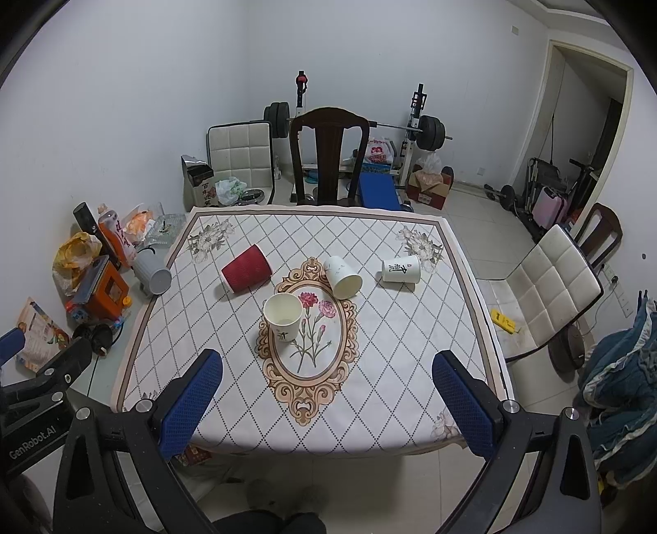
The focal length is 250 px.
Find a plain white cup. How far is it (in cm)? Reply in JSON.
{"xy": [281, 310], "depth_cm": 48.1}
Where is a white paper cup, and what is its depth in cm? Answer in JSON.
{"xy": [345, 282], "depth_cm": 55.4}
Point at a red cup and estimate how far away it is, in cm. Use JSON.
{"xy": [249, 269], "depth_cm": 55.7}
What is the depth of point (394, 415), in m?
0.421
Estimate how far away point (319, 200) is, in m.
1.411
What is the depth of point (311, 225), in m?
0.757
